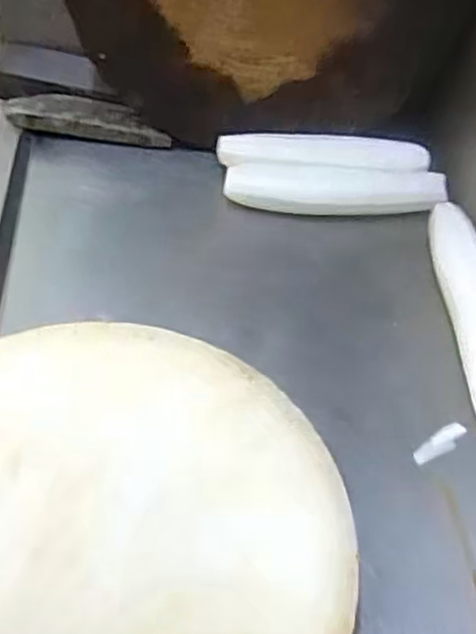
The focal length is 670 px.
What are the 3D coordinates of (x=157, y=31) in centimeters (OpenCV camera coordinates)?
(-9.2, -32.9, 78.6)

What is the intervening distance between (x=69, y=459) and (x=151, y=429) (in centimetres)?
6.9

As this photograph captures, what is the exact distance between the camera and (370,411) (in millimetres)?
632

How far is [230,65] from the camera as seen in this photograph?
2.646ft

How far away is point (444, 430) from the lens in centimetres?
62.3

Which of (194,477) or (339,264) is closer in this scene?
(194,477)

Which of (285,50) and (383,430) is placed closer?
(383,430)

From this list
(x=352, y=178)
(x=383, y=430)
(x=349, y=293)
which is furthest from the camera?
(x=352, y=178)

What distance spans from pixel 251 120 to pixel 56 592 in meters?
0.594

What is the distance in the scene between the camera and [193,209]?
31.31 inches

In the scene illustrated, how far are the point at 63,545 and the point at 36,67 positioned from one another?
0.637 m

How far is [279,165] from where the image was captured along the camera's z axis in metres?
0.799

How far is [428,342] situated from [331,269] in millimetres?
139

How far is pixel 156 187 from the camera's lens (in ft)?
2.687

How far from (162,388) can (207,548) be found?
0.142 metres

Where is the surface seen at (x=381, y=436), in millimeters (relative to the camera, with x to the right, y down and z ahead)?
(133, 111, 616)

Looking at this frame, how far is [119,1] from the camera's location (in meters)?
0.764

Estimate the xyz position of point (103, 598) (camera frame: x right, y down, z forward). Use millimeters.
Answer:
(-97, 202, 475)

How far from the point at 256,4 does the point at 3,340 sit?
18.21 inches

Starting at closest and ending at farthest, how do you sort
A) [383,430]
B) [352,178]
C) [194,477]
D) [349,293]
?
[194,477] → [383,430] → [349,293] → [352,178]

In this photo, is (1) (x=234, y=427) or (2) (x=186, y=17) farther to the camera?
(2) (x=186, y=17)

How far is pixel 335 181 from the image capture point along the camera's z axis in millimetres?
788

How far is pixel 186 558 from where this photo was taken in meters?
0.498
